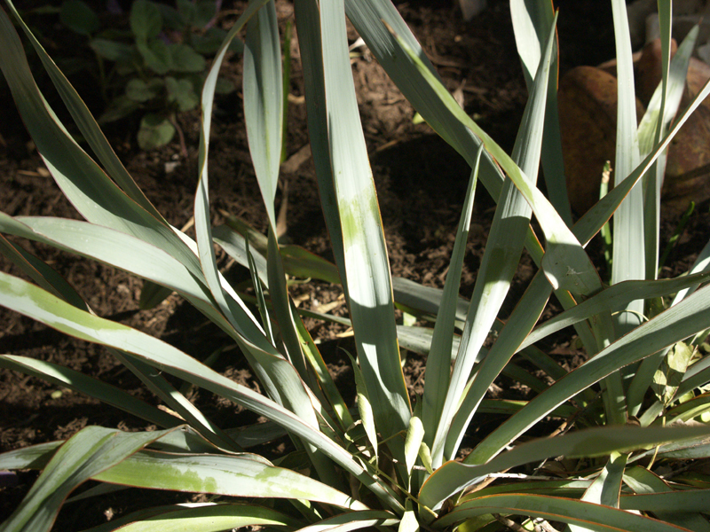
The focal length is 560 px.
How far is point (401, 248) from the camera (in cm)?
70.1
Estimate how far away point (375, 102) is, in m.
0.853
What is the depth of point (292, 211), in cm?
74.4
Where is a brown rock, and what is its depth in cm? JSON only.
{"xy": [587, 130], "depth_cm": 68.8}
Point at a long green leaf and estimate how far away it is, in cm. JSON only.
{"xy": [495, 262], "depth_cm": 41.2}
